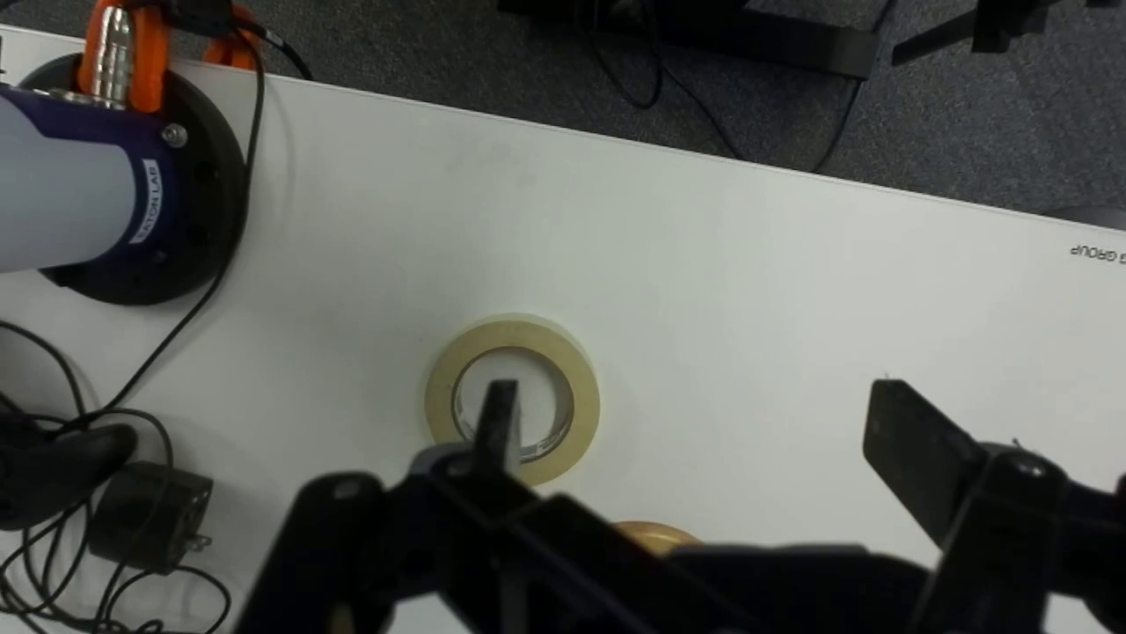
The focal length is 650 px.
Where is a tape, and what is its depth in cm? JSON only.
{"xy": [525, 333], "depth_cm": 42.7}
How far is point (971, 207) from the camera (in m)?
0.413
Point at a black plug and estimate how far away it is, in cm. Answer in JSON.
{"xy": [154, 547], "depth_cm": 42.5}
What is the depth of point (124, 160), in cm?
36.2
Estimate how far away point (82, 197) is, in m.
0.333
